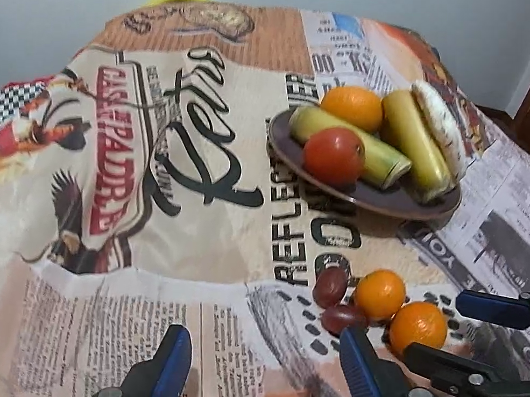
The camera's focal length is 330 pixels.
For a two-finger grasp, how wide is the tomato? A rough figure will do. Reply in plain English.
The true width of the tomato is 5 centimeters.
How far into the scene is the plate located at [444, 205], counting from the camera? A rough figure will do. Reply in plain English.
From where the picture was taken, the plate located at [444, 205] is about 26 centimeters away.
